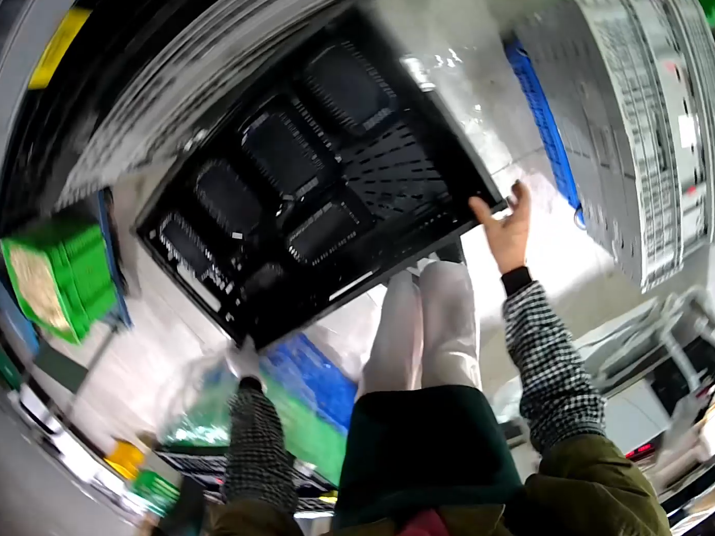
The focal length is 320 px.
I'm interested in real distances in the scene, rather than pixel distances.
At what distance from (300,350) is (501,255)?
84.4cm

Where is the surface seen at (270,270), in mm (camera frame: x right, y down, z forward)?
(-178, 5, 635)

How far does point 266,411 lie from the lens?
50.4 centimetres

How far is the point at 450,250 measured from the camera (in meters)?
0.929

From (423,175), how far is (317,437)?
0.867m

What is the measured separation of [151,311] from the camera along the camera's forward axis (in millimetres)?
1311

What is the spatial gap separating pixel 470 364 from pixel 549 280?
0.597 m

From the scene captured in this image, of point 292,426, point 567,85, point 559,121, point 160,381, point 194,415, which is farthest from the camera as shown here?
point 160,381

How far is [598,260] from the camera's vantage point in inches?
36.17

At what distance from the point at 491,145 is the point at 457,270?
38.4 cm

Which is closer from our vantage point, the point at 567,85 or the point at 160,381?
the point at 567,85

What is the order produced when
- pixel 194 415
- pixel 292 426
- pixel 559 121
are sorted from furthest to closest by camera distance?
pixel 292 426, pixel 194 415, pixel 559 121

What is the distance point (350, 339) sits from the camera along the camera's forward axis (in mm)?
1202

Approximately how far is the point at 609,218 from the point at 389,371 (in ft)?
1.967

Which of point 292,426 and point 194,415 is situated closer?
point 194,415

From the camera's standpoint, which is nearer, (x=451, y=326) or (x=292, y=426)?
(x=451, y=326)

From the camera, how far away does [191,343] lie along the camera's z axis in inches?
51.26

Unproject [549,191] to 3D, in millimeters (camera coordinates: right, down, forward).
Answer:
(607, -251, 863)

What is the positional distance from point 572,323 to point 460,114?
0.887 metres

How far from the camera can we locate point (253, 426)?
44.5 cm

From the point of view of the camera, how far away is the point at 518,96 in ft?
2.404

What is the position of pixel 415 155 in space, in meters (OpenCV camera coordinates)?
(0.104, -0.208, 0.556)

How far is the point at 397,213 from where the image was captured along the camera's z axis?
617 millimetres
